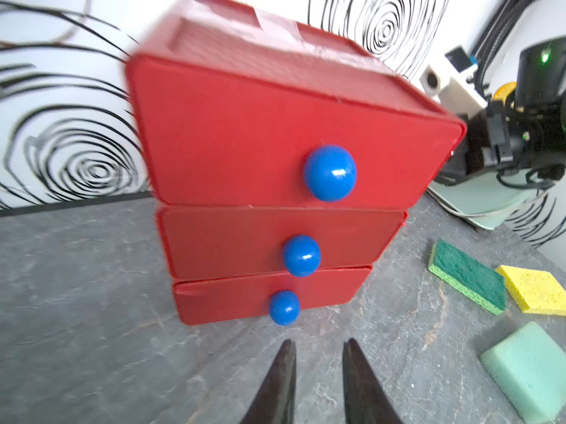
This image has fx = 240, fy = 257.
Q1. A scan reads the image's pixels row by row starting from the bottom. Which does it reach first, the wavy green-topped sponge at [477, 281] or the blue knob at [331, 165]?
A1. the wavy green-topped sponge

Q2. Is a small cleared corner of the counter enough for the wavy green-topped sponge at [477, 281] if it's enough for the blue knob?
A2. no

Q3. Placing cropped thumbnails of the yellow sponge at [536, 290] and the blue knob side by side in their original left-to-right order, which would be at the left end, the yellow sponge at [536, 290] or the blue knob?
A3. the blue knob

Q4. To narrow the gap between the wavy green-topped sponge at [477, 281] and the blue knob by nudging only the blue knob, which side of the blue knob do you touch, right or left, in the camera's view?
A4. left

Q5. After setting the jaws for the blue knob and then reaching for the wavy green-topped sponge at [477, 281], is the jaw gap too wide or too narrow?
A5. too narrow

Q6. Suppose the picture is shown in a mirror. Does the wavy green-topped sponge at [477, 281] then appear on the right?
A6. no

